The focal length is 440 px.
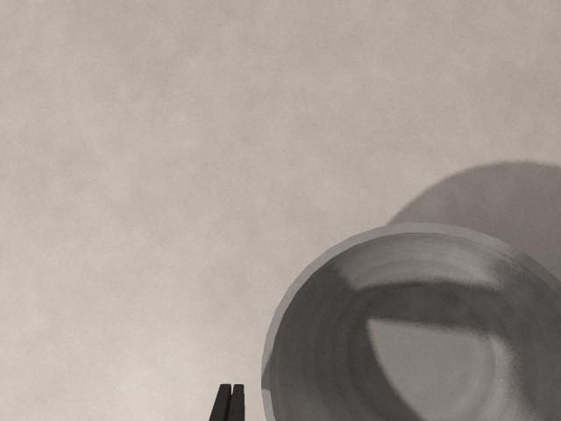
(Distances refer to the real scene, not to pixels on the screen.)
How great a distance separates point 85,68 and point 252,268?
13.2 cm

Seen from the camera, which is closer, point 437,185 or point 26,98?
point 437,185

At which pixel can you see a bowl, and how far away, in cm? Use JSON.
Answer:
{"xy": [416, 331], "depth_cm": 16.8}

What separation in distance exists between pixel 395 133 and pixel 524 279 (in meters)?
0.07

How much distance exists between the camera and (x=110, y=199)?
8.39 inches

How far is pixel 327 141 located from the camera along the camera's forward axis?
186mm

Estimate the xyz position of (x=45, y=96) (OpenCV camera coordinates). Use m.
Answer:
(-0.121, -0.058, 0.227)

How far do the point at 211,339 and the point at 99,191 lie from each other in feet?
0.29

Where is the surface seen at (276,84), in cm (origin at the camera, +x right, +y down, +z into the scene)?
(-0.2, -5.5, 19.4)

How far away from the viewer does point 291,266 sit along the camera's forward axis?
18.7cm

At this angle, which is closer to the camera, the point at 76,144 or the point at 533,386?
the point at 533,386

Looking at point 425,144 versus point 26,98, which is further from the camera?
point 26,98

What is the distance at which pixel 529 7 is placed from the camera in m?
0.17

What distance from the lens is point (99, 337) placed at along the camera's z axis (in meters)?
0.21

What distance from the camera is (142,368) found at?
203 mm

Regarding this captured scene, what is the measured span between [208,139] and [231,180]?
2.2 centimetres

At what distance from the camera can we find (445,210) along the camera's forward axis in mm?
172

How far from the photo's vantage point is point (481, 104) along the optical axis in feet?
0.56
